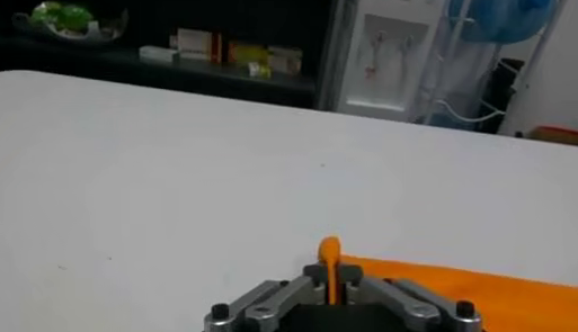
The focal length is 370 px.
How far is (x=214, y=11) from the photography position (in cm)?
162.3

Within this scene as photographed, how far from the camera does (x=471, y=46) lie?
65.53 inches

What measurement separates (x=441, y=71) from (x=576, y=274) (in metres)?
1.34

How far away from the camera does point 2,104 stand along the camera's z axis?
347 mm

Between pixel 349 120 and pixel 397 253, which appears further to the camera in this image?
pixel 349 120

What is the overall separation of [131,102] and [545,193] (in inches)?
16.39

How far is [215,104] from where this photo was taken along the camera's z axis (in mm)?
410

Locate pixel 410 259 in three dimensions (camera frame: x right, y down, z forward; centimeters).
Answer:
(8.1, 6.2, 23.9)

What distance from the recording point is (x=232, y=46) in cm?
161.4

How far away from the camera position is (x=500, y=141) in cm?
43.4

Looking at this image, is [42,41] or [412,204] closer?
[412,204]

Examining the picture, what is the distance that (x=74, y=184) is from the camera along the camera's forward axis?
26.2cm

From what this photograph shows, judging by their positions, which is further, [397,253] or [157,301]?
[397,253]

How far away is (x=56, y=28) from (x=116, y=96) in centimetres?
131.2

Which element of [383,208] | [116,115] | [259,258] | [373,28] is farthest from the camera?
[373,28]

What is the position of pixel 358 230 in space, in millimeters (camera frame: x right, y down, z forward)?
(50, 45, 259)

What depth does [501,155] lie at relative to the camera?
39.9cm

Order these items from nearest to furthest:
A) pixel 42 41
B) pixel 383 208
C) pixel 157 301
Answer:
1. pixel 157 301
2. pixel 383 208
3. pixel 42 41

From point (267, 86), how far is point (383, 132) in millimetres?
1112

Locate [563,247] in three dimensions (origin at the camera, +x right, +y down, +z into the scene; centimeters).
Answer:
(21.3, 6.3, 27.1)

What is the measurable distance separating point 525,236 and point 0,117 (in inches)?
17.29

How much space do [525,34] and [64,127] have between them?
1439 millimetres

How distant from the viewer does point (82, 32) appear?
1.43 metres
